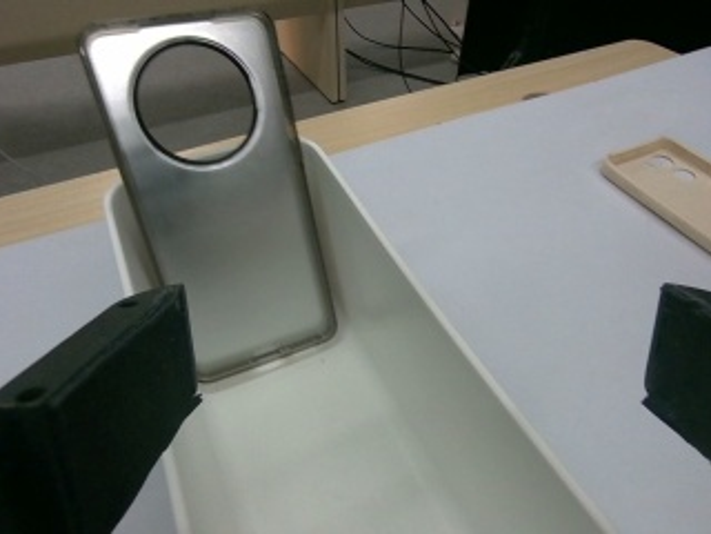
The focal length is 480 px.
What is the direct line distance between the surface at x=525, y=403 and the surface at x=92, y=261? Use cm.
The surface at x=92, y=261 lies at a distance from the surface at x=525, y=403 of about 27.8 cm.
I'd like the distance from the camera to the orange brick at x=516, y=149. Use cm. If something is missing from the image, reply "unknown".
unknown
